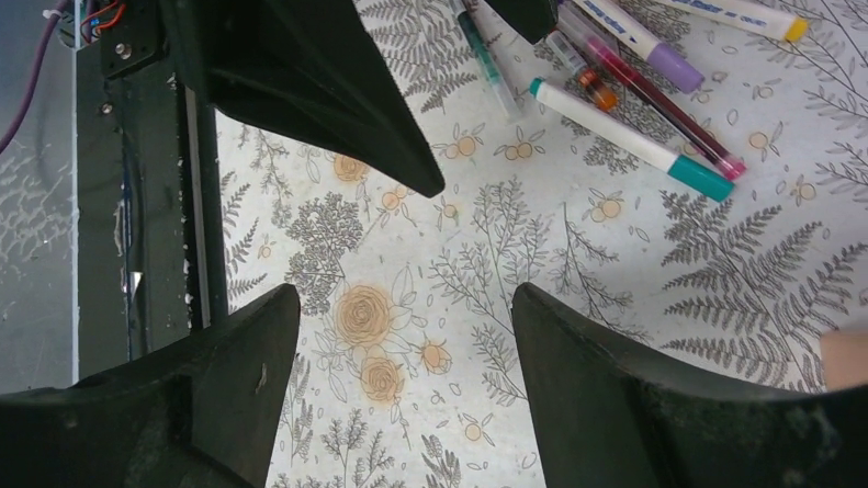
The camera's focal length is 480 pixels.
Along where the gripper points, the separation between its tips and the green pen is 18.9 cm.
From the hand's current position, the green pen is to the right.
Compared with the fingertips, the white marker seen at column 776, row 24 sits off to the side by 19.2 cm right.
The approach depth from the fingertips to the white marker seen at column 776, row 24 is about 15.8 cm.
